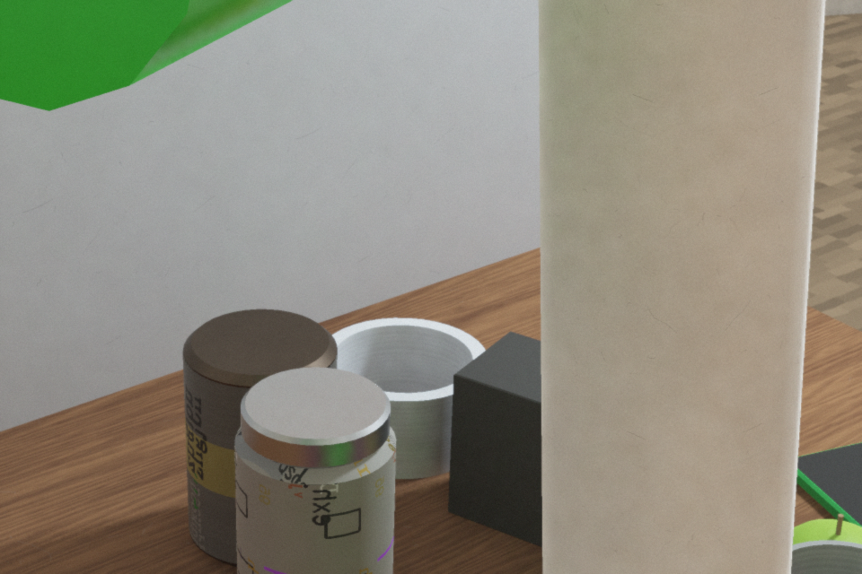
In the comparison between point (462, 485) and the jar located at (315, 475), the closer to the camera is the jar located at (315, 475).
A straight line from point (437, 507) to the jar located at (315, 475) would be 7.1in long.
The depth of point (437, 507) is 37.9in.
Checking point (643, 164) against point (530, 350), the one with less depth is point (643, 164).
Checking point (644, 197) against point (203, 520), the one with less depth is point (644, 197).
